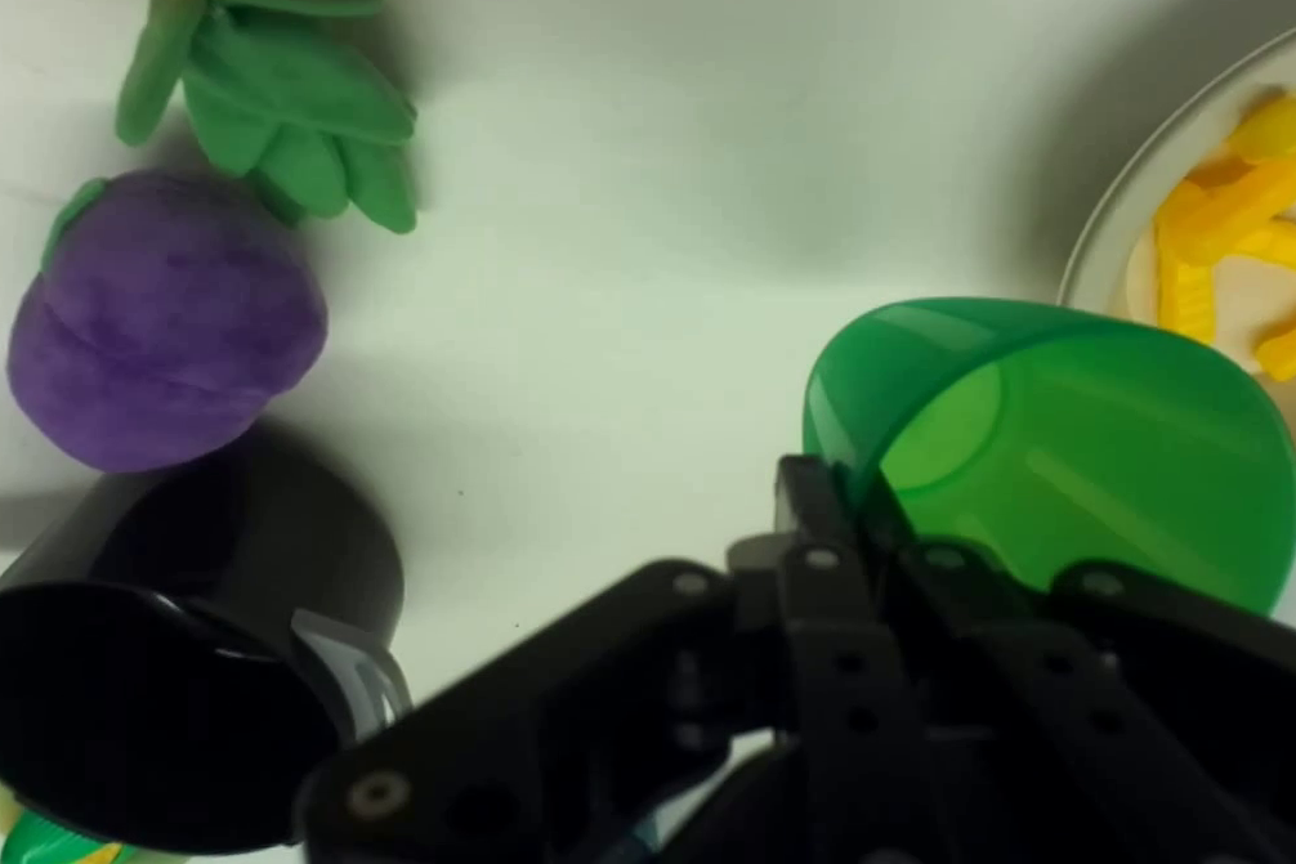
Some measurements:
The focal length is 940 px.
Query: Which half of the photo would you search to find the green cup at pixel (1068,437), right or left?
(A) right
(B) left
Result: (A)
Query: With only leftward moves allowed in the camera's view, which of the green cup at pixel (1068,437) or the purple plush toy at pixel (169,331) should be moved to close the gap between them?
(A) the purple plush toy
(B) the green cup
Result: (B)
